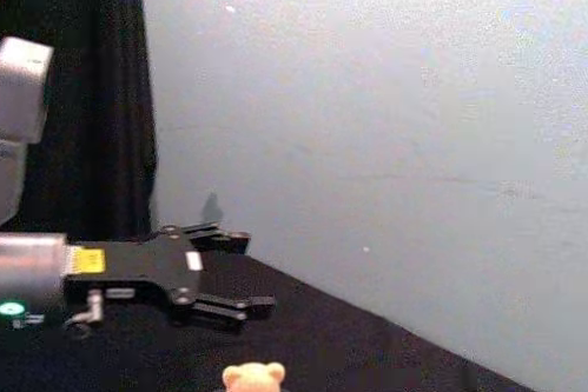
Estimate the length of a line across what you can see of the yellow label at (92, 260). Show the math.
Real span ≈ 2.1 cm
Opposite edges: (73, 260), (104, 260)
Span in the image = 104 − 73 = 31 px
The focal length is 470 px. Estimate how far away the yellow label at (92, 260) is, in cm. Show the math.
Distance = focal length × real span ÷ span in the image = 470 × 2.1 ÷ 31 = 31.8 cm
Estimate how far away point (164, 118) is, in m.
0.90
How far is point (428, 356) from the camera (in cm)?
48.1
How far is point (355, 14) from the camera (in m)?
0.52
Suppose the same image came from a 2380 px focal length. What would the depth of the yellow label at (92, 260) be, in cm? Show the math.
Distance = focal length × real span ÷ span in the image = 2380 × 2.1 ÷ 31 = 161.2 cm
